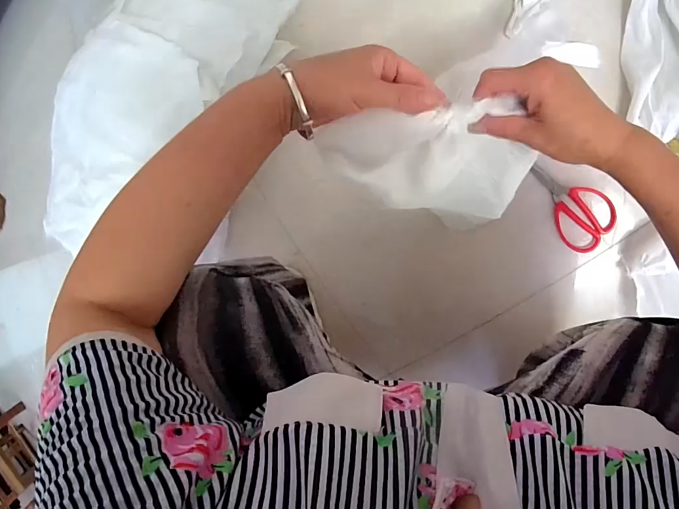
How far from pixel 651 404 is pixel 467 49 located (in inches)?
20.92

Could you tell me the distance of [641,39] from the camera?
0.420 metres

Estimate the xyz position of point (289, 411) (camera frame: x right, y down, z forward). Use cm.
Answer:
(-3.5, 9.8, 24.0)

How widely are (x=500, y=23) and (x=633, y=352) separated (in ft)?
1.665

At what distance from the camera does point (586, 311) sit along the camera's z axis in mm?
568

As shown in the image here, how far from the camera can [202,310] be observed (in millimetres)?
308

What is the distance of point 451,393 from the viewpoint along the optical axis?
270mm

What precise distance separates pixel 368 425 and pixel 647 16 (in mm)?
671

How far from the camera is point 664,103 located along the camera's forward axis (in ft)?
1.390

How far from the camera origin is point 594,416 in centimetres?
20.2

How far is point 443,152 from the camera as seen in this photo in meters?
0.308

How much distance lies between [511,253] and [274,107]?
1.495 feet

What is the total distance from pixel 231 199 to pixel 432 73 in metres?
0.401

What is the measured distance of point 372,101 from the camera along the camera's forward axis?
0.917 feet

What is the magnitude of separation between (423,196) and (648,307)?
1.527 ft

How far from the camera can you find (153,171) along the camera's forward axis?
278 millimetres

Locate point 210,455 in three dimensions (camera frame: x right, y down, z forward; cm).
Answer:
(-7.6, 10.9, 19.5)

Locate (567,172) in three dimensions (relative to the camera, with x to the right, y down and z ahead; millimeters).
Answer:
(341, -126, 530)
